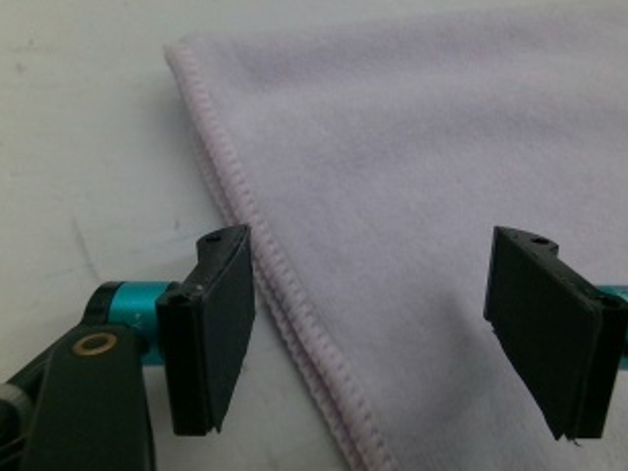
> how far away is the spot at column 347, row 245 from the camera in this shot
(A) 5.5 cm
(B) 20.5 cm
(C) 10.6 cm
C
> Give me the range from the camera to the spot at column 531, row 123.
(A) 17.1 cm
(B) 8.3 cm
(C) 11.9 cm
A
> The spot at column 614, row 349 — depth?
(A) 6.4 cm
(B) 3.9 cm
A
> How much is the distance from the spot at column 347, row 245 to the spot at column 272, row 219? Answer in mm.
19 mm
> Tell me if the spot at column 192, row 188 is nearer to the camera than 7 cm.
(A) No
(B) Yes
A
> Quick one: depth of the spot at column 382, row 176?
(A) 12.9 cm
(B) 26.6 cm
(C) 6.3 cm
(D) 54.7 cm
A
